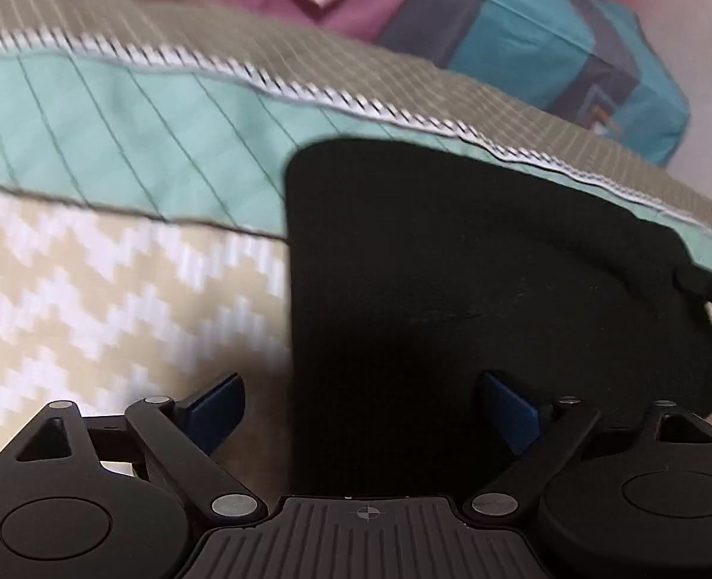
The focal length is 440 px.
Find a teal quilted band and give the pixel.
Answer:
(80, 134)

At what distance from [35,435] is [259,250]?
12.2 cm

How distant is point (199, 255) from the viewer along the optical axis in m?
0.17

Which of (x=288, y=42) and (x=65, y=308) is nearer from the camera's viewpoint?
(x=65, y=308)

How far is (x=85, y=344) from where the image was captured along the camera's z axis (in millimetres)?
138

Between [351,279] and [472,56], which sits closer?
[351,279]

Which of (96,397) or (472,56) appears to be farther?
(472,56)

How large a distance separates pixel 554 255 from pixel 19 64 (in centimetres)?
31.1

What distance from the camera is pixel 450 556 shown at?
52 mm

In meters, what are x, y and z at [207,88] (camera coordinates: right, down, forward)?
(-0.075, -0.100, 0.195)

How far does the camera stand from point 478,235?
217mm

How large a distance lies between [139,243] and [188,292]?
0.095ft

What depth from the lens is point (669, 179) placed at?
382mm

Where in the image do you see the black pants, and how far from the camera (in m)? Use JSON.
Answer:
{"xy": [465, 282], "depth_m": 0.200}

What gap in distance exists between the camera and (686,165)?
0.84 metres

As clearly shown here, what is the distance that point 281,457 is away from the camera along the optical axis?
0.494 feet

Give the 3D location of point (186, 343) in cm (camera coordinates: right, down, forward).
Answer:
(-6.2, 2.0, 15.4)

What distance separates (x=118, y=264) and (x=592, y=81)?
896 mm

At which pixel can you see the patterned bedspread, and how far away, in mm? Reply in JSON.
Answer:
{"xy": [50, 282], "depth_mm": 140}

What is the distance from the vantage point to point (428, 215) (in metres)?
0.21
